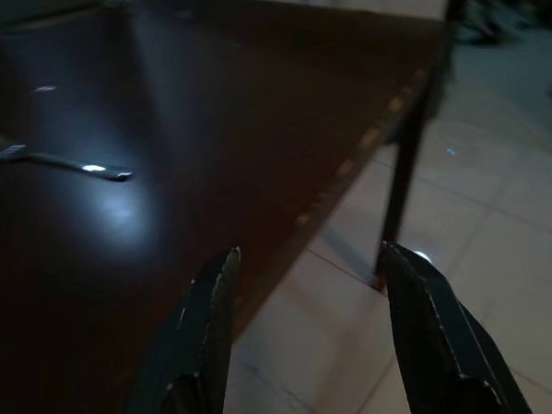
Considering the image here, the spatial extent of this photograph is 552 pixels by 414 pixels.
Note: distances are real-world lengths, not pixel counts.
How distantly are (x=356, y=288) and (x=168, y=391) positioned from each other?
0.95m

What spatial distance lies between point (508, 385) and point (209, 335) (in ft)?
0.18

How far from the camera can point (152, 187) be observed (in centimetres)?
27.6

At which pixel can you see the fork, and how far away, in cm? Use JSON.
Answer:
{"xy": [62, 159], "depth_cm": 31.0}

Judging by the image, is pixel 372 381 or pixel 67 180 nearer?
pixel 67 180

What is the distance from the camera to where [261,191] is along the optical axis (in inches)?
10.60

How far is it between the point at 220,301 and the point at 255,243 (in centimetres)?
14.5

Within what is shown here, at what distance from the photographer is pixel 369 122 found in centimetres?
33.1

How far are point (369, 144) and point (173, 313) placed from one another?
26.4 cm

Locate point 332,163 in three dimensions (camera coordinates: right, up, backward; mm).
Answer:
(43, 33, -289)

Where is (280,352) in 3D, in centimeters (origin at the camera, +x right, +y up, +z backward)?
(1.0, -33.3, -85.8)

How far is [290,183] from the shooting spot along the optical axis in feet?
0.90

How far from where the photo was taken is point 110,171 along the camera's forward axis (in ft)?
0.96

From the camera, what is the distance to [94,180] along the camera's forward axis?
0.29 meters

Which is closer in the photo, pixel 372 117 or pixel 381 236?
pixel 372 117

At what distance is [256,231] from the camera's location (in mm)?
240

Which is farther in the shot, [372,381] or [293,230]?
[372,381]

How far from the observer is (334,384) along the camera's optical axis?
2.648ft
